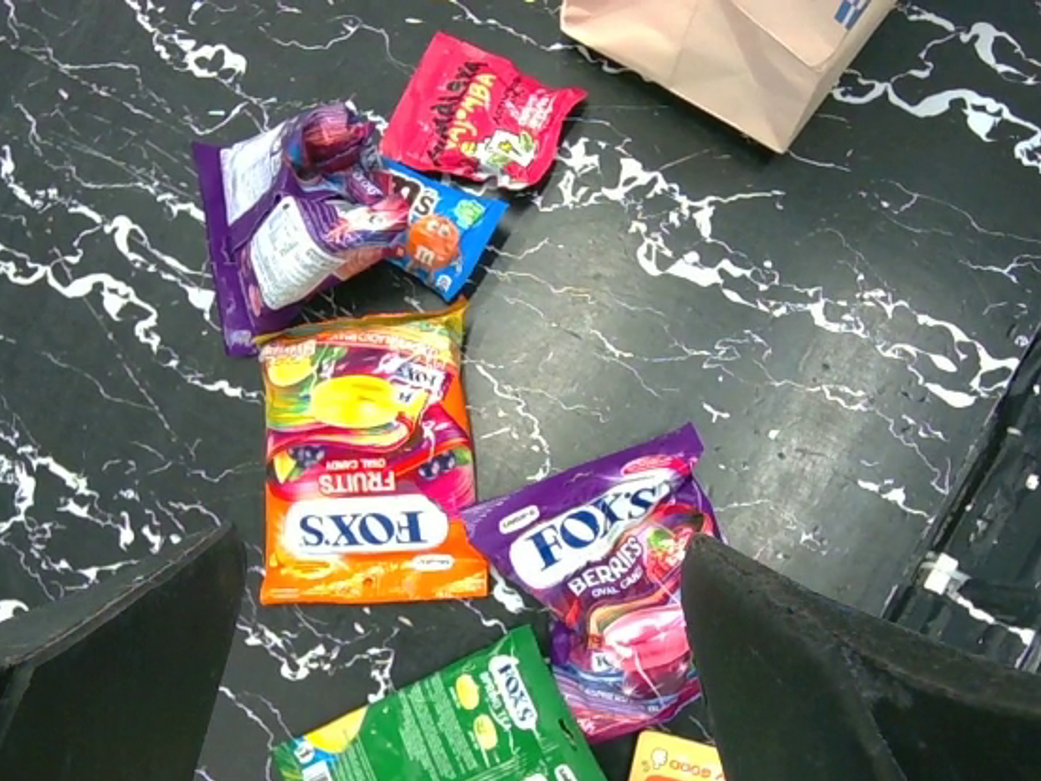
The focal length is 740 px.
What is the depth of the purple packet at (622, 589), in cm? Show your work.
True size ~ 14.1 cm
Edge pixels: (577, 468), (670, 715)
Size in the image = sqrt((670 - 577)**2 + (715 - 468)**2) = 264 px
Distance from the camera = focal length * true size / size in the image = 740 * 14.1 / 264 = 39.5 cm
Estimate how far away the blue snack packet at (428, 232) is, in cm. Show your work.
True size ~ 5.6 cm
Edge pixels: (413, 274), (446, 183)
Size in the image = sqrt((446 - 413)**2 + (274 - 183)**2) = 97 px
Distance from the camera = focal length * true size / size in the image = 740 * 5.6 / 97 = 42.7 cm
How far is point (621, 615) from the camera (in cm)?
39.5
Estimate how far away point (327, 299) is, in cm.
46.1
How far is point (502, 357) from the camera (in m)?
0.444
